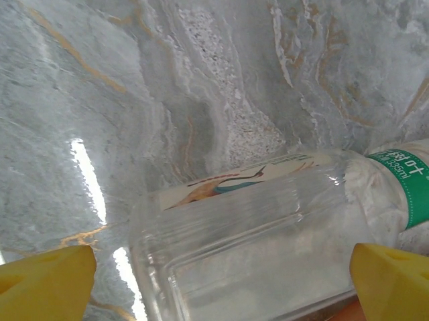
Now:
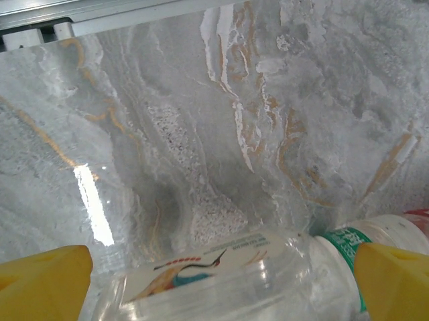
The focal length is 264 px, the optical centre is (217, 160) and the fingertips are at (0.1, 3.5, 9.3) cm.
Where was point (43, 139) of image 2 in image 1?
[61, 45]
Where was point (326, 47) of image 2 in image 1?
out of view
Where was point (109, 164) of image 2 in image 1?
[137, 75]
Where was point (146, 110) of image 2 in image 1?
[177, 13]
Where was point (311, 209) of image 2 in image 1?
[350, 129]
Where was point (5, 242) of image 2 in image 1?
[24, 163]
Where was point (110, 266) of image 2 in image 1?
[140, 189]
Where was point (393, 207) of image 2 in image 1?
out of view
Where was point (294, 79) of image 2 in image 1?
out of view
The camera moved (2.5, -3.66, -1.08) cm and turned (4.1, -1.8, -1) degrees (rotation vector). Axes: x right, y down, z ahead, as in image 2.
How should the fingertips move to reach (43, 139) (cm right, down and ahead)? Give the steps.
In image 1: (61, 45)
Lens distortion: small
Without the rotation = (61, 45) rotated by (-4.1, 1.8, 1) degrees = (78, 66)
Parallax in y = 66 - 139 = -73 px
Pixels from centre = 66 - 160 = -94 px
Depth = (focal length * move down - pixels from centre * move ahead) / parallax = (264 * (-3.66) - (-94) * (-1.08)) / (-73) = (-966.24 - 101.52) / (-73) = -1067.76 / (-73) = 14.6 cm
Right of the camera ≈ -9.8 cm
Down from the camera ≈ -1.2 cm
Offset = (right, down, depth) - fingertips = (-9.8, -1.2, 14.6) - (0.1, 3.5, 9.3) = (-9.9, -4.7, 5.3) cm
Between the fingers? no
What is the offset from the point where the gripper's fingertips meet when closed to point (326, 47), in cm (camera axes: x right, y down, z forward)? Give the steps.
In image 1: out of view, so can't triangulate
Depth ≈ 15.5 cm
Right of the camera = (x - centre x) * depth / focal length = (326 - 217) * 15.5 / 264 = 6.4 cm
Down from the camera = (y - centre y) * depth / focal length = (47 - 160) * 15.5 / 264 = -6.6 cm
Offset = (right, down, depth) - fingertips = (6.4, -6.6, 15.5) - (0.1, 3.5, 9.3) = (6.3, -10.1, 6.2) cm
Between the fingers? no
